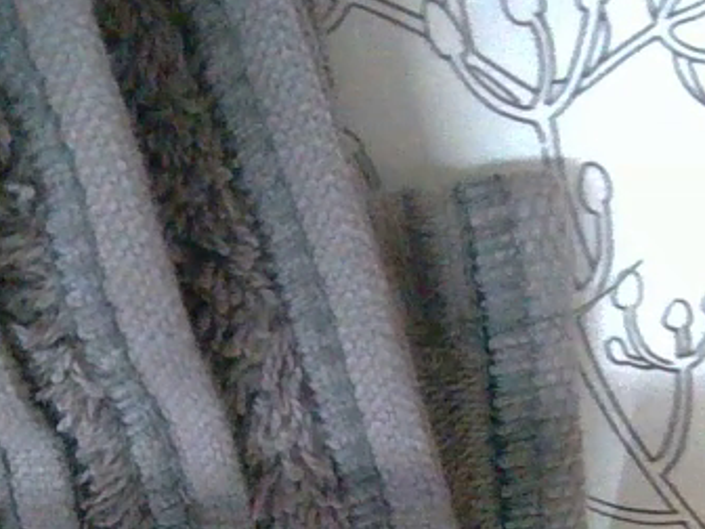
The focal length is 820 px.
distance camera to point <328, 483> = 78 millimetres
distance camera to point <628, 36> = 77 millimetres
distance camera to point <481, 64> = 79 millimetres
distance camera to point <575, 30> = 77 millimetres
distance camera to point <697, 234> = 80 millimetres
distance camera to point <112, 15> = 67 millimetres
